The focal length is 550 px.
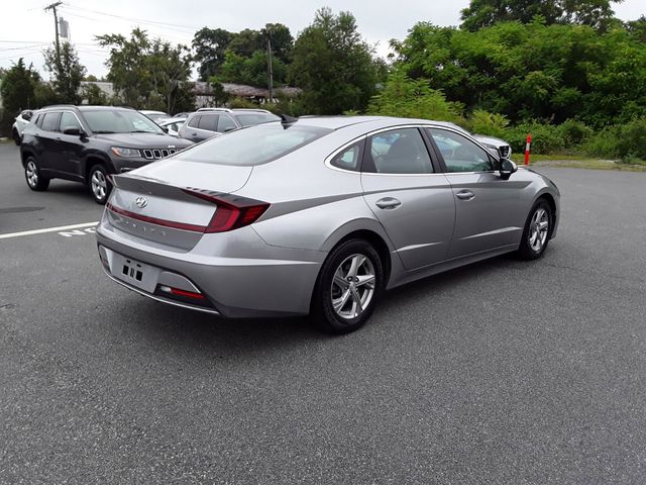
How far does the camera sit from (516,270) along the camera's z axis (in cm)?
571

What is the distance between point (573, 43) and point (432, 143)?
87.0ft

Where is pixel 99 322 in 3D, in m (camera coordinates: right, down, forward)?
(-1.71, 0.61, 4.18)

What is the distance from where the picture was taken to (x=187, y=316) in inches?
169

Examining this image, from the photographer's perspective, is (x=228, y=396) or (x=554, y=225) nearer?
(x=228, y=396)

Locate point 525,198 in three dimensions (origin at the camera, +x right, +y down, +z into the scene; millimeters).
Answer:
(2086, -453, 5648)

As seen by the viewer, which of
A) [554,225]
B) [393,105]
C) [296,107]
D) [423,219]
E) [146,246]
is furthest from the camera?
[296,107]

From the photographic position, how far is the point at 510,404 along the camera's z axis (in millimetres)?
3072

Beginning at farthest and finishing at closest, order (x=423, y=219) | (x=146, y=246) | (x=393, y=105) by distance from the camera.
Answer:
(x=393, y=105), (x=423, y=219), (x=146, y=246)

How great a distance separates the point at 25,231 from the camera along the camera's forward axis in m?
7.42

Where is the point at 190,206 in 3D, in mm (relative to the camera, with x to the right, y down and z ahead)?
(-841, -227, 3471)

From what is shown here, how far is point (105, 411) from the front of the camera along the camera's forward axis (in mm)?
2951

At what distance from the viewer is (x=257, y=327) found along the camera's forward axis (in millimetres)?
4117

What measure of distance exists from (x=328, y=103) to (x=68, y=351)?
5022 cm

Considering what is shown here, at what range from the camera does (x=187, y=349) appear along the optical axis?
372 cm

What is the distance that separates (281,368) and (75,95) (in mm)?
39735

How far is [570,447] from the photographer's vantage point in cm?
268

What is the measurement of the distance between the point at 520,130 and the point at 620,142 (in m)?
4.89

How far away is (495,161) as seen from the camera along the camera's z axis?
5395mm

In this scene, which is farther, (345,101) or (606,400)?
(345,101)

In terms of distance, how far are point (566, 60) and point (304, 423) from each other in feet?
94.7

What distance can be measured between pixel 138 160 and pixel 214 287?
6.54m
